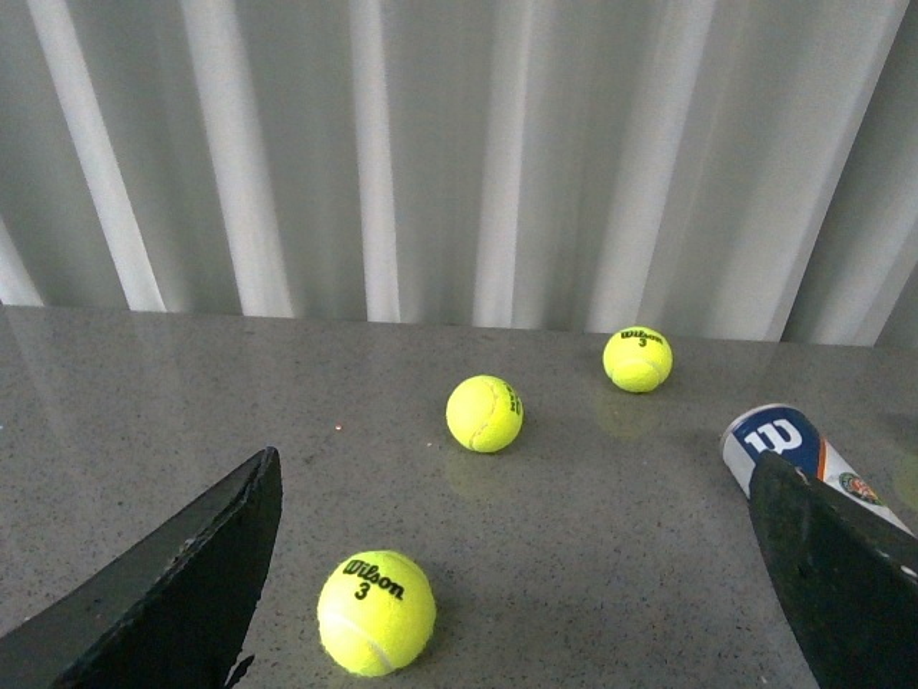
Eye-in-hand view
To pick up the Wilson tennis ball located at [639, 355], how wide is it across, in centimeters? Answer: 6.7 centimeters
